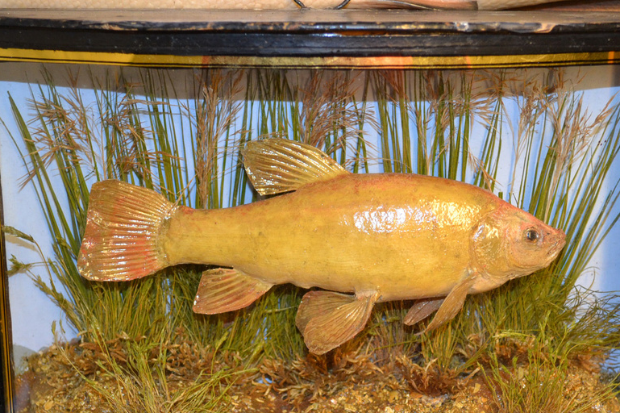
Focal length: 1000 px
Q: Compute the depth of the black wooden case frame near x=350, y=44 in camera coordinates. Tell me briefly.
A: 87.1 cm from the camera.
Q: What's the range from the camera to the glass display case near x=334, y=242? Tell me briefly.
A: 92.5 cm from the camera.
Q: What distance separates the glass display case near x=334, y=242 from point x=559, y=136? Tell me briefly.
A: About 24.9 cm.
